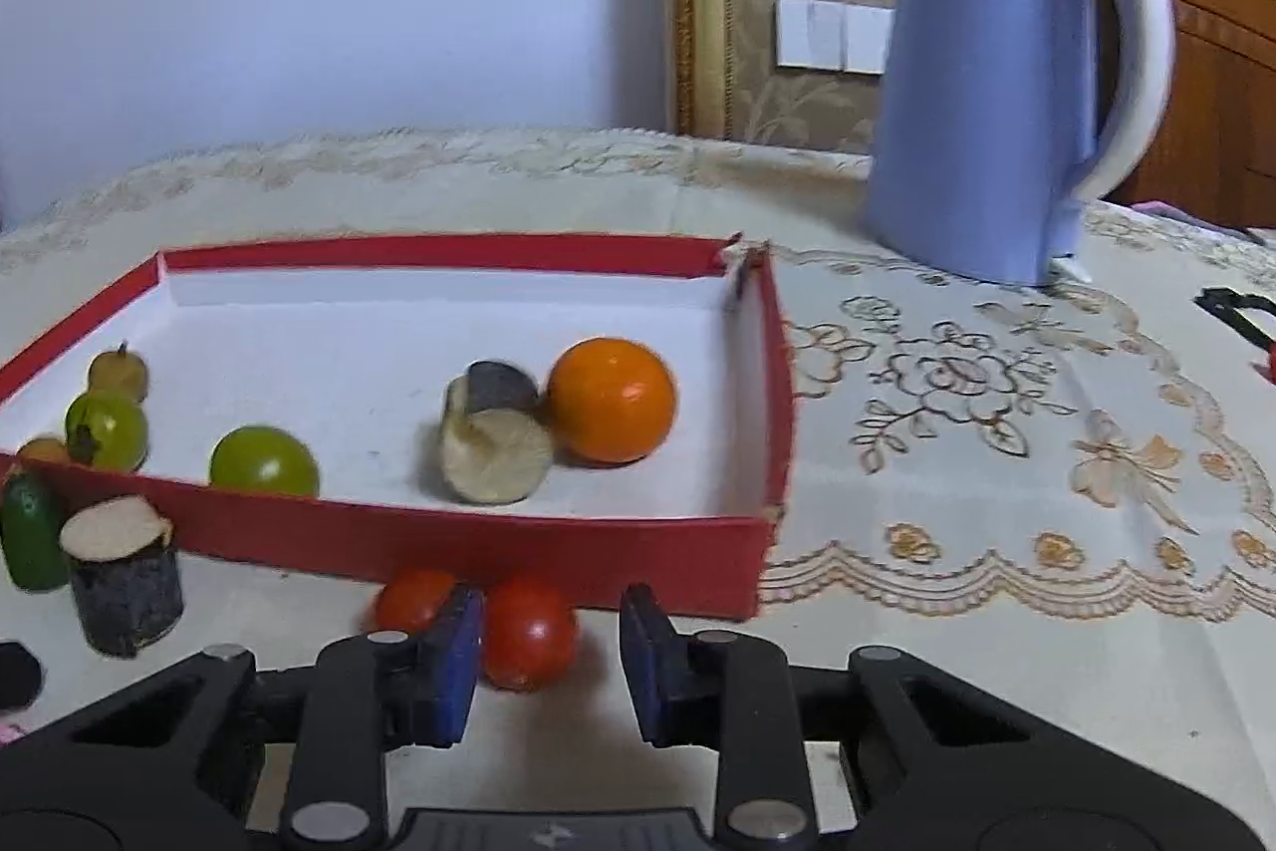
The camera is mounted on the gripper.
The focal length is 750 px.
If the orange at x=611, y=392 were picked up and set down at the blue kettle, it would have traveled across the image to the right.
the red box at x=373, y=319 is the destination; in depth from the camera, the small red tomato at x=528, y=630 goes farther
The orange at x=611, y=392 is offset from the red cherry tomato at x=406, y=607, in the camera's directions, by 2.1 in to the right, 2.1 in up and 2.3 in forward.
